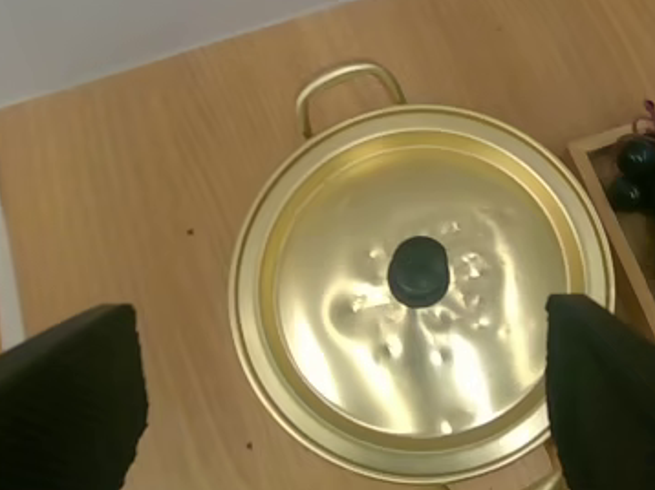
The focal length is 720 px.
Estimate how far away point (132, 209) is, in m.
0.410
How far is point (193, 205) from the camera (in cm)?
41.0
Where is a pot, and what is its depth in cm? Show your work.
Location: (405, 249)
Edge pixels: (349, 469), (510, 127)
Span in pixels = sqrt((510 - 349)^2 + (469 - 127)^2) = 378 px
Real span: about 16.9 cm
Depth = focal length * real span / span in pixels = 720 * 16.9 / 378 = 32.2 cm
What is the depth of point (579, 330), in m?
0.105
